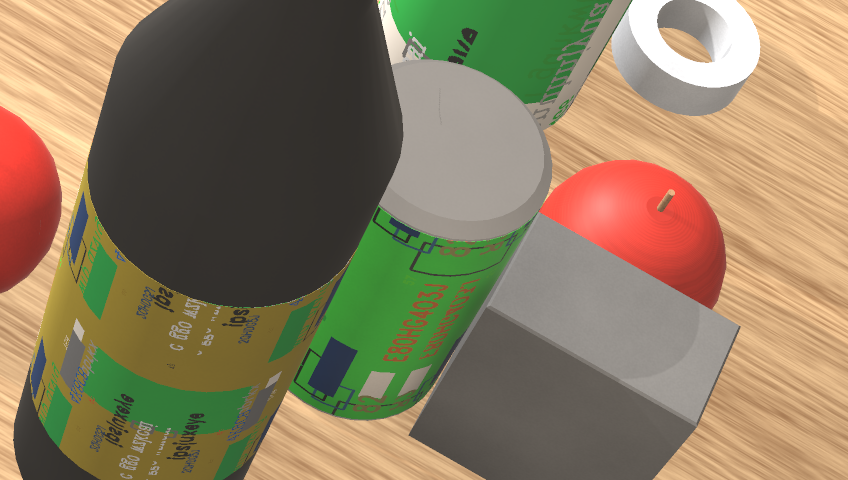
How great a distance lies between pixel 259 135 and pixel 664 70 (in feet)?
1.128

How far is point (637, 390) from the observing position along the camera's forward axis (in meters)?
0.639

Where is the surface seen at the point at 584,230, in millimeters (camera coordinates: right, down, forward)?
(54, -3, 708)

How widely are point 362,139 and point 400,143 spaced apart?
0.089 feet

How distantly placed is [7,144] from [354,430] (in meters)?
0.151

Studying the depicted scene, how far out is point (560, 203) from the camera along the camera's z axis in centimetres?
72.0

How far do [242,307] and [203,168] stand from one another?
0.051 metres

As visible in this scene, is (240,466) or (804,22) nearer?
(240,466)

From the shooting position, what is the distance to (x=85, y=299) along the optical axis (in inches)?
22.27

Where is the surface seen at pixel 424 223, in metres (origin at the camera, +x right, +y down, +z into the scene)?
(0.000, -0.005, 0.609)

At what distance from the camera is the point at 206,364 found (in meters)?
0.562

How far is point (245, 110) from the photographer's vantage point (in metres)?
0.491

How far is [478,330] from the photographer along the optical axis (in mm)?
650

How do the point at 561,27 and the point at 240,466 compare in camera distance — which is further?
the point at 561,27

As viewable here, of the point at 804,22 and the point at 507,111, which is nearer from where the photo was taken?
the point at 507,111

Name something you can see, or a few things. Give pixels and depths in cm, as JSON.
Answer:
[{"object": "can", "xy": [428, 242], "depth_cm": 61.3}]

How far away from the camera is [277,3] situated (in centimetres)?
47.5

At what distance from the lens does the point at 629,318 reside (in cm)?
65.3
